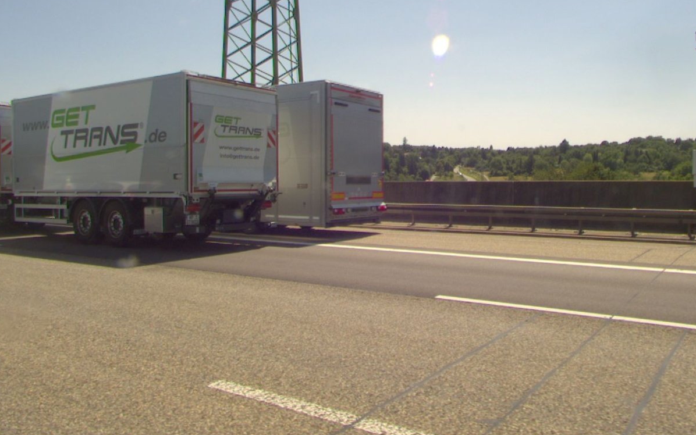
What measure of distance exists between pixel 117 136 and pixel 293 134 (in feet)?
14.0

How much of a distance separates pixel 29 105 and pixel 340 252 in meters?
9.55

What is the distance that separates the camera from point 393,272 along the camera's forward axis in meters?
9.55

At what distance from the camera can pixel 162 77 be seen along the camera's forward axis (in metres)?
12.5

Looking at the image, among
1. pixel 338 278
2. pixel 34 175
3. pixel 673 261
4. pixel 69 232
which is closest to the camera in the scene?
pixel 338 278

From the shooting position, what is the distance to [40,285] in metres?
9.08

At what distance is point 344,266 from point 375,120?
6501mm

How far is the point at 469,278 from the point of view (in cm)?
870

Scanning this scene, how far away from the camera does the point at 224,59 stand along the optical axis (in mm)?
56089

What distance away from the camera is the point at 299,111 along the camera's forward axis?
50.4 ft

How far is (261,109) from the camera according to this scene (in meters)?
13.4

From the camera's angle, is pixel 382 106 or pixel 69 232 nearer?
pixel 382 106

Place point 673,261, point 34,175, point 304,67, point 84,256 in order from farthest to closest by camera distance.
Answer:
point 304,67
point 34,175
point 84,256
point 673,261

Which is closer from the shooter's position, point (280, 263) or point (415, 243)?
point (280, 263)

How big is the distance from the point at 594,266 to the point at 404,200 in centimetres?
960

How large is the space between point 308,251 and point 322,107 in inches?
220

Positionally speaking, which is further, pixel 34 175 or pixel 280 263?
pixel 34 175

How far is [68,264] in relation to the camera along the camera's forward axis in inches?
436

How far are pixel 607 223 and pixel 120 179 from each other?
12.4 m

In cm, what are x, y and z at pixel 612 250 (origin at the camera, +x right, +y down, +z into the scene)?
(583, 71, 1209)

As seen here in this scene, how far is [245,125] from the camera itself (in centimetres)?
1314

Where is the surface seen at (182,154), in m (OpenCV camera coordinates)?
(-3.38, -1.27, 12.23)

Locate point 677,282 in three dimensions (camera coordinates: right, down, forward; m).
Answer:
(4.89, 0.95, 8.07)
